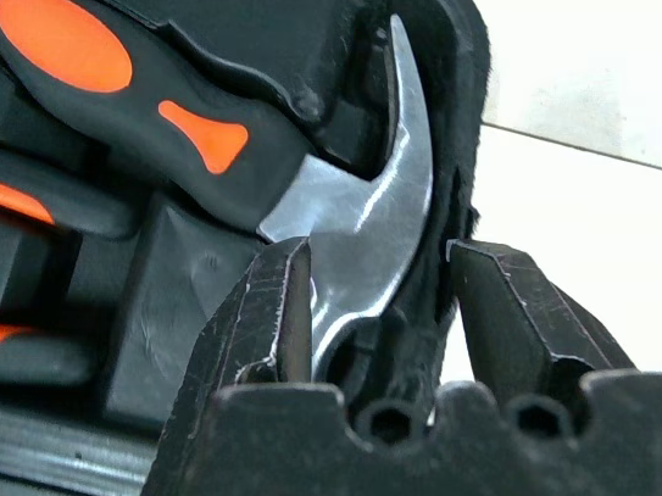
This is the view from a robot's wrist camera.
1. Which lies at the greater depth: pixel (x=115, y=53) or pixel (x=474, y=354)? Answer in a sentence.
My answer is pixel (x=115, y=53).
2. Distance of pixel (x=111, y=457) from camera < 7 centimetres?
no
3. Of the two, pixel (x=61, y=441) and pixel (x=522, y=355), which one is farther back? Tell me briefly.
Farther: pixel (x=61, y=441)
4. How far into the scene is pixel (x=176, y=183), counting from the camera? Measure in centimeters. A rough figure will do. Tell me briefly.
Somewhere near 12 centimetres.
